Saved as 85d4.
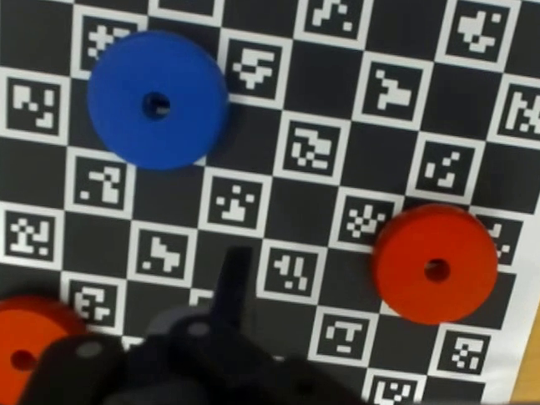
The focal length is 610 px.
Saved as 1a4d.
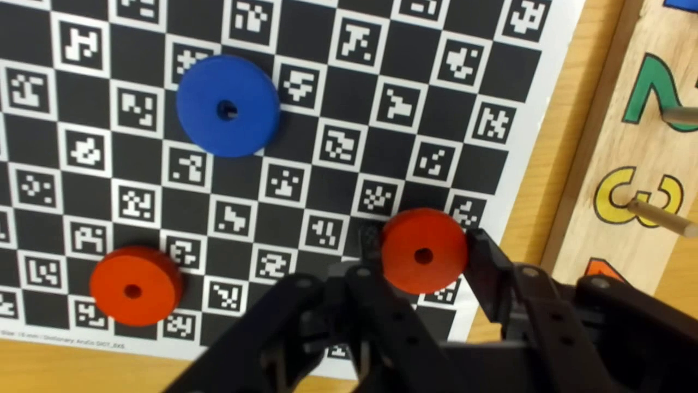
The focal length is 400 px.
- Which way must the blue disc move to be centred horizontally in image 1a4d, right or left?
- Right.
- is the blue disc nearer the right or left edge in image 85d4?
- Left.
